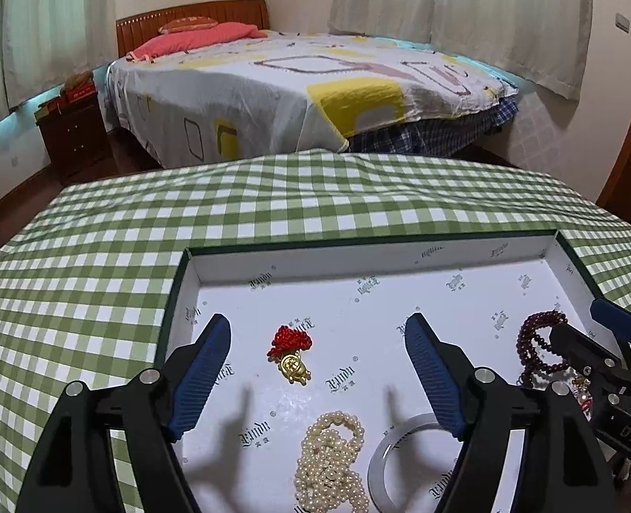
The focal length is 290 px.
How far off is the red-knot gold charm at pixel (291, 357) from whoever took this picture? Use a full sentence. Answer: From where the picture was taken, the red-knot gold charm at pixel (291, 357) is about 160 mm away.
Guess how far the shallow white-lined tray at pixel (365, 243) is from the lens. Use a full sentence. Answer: The z-distance from the camera to the shallow white-lined tray at pixel (365, 243) is 193 mm.
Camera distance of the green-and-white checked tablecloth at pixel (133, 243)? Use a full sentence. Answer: The distance between the lens and the green-and-white checked tablecloth at pixel (133, 243) is 228 mm.
